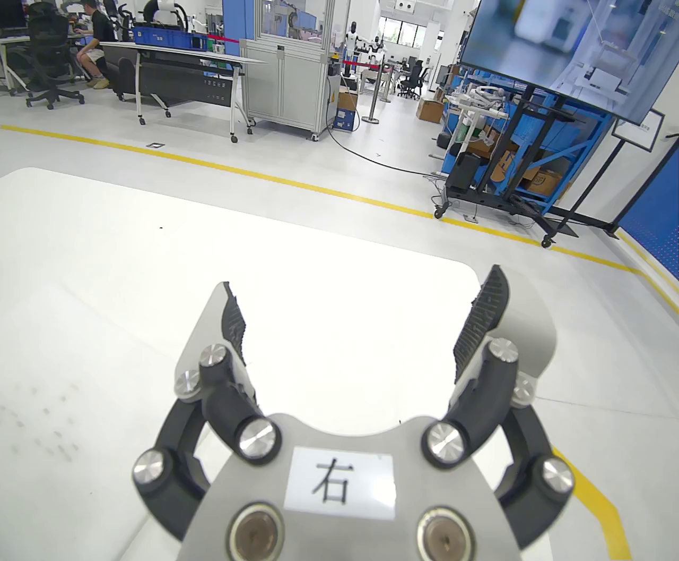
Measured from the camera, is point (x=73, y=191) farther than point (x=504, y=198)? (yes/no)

no

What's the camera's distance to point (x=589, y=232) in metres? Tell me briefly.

Around 2.29m.

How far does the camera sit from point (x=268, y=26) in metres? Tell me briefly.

2.51m.

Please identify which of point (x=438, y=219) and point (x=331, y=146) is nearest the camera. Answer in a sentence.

That's point (x=438, y=219).

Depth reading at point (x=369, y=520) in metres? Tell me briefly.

Approximately 0.04m.

